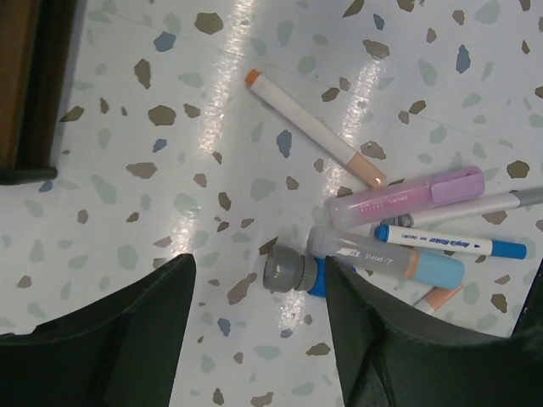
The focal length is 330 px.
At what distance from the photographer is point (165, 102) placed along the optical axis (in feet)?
0.76

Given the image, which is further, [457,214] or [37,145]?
[457,214]

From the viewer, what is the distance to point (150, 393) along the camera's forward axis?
95 mm

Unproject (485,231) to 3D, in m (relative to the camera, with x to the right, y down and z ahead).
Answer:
(0.169, 0.021, 0.265)

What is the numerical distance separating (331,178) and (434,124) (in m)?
0.09

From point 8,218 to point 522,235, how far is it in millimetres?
394

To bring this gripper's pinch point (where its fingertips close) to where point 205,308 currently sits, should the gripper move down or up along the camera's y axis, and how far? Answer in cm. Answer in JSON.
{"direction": "down", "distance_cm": 5.4}

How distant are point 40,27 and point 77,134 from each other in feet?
0.22

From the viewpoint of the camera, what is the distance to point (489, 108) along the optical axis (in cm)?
25.0

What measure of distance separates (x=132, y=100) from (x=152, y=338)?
18.5 centimetres

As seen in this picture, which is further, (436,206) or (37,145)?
(436,206)

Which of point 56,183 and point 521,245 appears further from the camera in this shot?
point 521,245

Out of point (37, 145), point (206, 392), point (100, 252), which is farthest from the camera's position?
point (206, 392)

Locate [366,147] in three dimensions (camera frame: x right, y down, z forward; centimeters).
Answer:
(6.7, -4.4, 24.7)

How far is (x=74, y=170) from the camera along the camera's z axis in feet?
0.76

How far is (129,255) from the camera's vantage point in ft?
0.80

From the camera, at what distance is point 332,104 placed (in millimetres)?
240

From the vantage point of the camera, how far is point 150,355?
95 mm

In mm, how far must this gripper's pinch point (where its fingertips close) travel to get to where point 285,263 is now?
80

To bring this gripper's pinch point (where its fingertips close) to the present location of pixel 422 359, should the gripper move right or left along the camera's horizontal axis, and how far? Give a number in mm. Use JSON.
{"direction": "right", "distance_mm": 32}

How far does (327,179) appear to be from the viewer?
0.25 meters

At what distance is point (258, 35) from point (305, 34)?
0.110 feet

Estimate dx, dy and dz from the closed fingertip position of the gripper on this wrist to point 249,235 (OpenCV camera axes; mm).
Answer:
(-13, -3, 101)

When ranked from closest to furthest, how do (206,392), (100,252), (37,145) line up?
(37,145) < (100,252) < (206,392)

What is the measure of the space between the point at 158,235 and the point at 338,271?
6.51 inches

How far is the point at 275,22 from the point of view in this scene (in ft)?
0.75

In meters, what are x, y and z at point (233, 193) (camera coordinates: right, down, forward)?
(-0.032, -0.009, 0.244)
